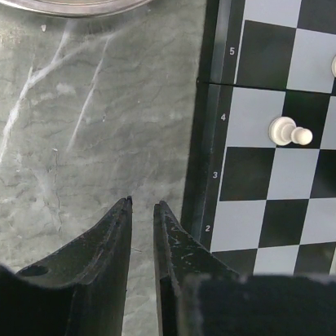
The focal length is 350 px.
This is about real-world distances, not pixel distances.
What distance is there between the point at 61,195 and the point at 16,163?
28 millimetres

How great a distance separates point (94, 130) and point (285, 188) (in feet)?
0.385

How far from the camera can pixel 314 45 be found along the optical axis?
0.633ft

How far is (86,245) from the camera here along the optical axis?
0.092 meters

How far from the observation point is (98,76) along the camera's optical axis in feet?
0.571

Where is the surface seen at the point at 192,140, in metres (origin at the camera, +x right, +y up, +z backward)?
(0.014, 0.015, -0.199)

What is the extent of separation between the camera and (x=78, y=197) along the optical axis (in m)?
0.188

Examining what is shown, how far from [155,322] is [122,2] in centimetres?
19.1

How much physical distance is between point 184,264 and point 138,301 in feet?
0.506

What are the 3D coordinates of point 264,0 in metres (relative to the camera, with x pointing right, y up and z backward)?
(0.048, 0.084, -0.176)

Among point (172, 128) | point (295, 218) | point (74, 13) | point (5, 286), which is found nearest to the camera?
point (5, 286)

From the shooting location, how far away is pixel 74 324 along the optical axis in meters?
0.052

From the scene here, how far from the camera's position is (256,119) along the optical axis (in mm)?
193

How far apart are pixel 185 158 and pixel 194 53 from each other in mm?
58

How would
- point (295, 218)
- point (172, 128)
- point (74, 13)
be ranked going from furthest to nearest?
point (295, 218) > point (172, 128) > point (74, 13)

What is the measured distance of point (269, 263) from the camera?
22.5cm

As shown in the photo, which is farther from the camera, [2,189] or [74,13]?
[2,189]

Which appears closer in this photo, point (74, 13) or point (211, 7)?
point (74, 13)

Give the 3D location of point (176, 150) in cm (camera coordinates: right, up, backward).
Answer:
(0.5, 1.0, -20.0)

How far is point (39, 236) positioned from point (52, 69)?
0.087 metres

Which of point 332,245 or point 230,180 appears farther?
point 332,245

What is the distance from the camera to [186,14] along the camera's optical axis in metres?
0.181

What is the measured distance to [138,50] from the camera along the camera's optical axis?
0.581 feet
